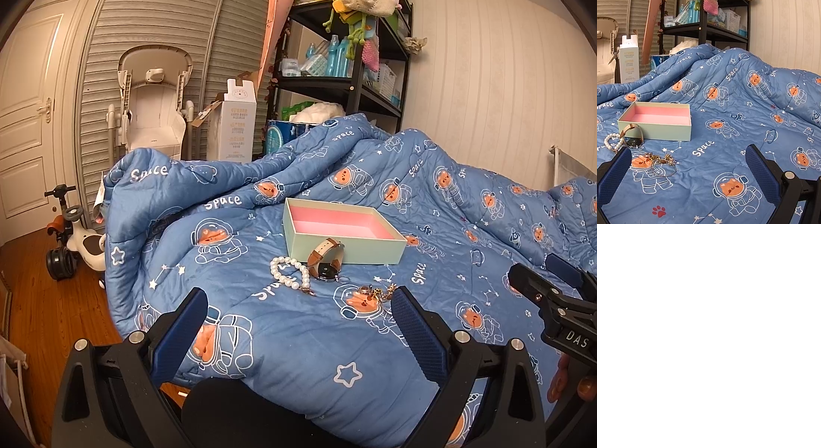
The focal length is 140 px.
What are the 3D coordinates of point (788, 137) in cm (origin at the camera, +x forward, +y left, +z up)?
(38.7, -25.1, -7.9)

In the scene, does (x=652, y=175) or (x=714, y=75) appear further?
(x=714, y=75)

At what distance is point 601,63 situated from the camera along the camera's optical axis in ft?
3.616

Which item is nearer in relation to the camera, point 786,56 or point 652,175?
point 652,175

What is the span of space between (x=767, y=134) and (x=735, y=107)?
0.626ft

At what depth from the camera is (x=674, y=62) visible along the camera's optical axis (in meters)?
0.654

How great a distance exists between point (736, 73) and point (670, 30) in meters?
0.743

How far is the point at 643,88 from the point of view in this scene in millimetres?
517

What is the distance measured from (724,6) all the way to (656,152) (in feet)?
5.579

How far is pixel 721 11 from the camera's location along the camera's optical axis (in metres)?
0.967

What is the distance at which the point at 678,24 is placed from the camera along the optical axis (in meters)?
0.971

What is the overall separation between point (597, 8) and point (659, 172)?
5.626 feet

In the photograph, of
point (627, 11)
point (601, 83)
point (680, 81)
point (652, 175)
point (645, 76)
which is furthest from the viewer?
point (627, 11)

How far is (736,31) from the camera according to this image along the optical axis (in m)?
1.181

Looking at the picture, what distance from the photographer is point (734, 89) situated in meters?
0.580

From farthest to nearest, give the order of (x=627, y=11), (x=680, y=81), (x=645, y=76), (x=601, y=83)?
1. (x=627, y=11)
2. (x=601, y=83)
3. (x=645, y=76)
4. (x=680, y=81)

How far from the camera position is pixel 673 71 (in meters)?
0.573

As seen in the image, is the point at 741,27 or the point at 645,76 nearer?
the point at 645,76

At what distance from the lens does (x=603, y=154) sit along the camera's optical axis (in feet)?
0.809

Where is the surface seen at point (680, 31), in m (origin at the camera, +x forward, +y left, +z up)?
(0.903, 0.190, 0.592)

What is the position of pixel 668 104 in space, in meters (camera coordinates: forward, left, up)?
(0.466, 0.135, 0.025)

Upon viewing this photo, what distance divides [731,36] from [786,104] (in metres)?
0.817

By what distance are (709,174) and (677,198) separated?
0.085m
